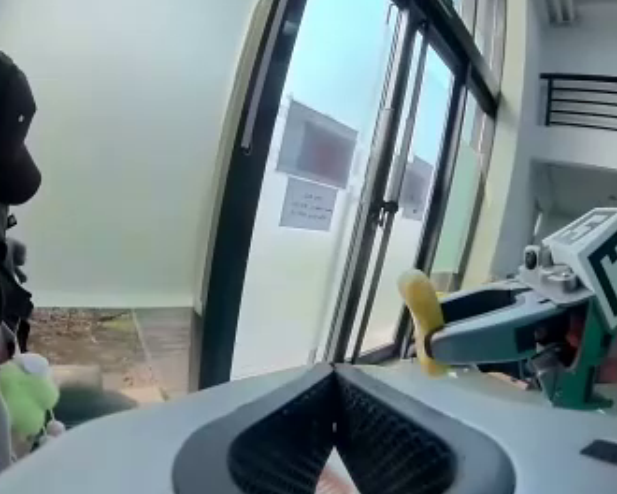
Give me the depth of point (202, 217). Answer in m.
1.00 m.
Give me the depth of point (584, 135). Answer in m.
2.49 m.
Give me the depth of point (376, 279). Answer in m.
1.63 m.
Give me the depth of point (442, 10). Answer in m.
1.37 m.
